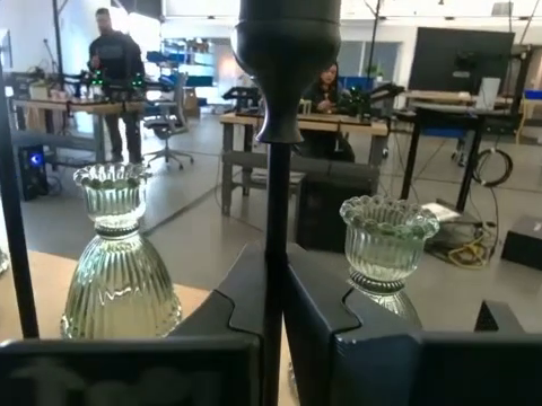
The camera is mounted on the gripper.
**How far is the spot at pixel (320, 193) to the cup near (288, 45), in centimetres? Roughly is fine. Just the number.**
240

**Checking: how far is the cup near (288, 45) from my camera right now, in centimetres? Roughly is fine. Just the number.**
8

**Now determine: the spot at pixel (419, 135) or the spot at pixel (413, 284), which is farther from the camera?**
spot at pixel (419, 135)

